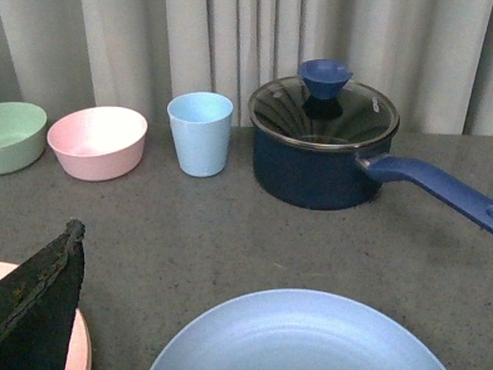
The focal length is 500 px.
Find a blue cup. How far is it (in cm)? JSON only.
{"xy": [196, 146], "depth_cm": 58.6}
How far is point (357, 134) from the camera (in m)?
0.541
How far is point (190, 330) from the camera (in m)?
0.377
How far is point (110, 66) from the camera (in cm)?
66.9
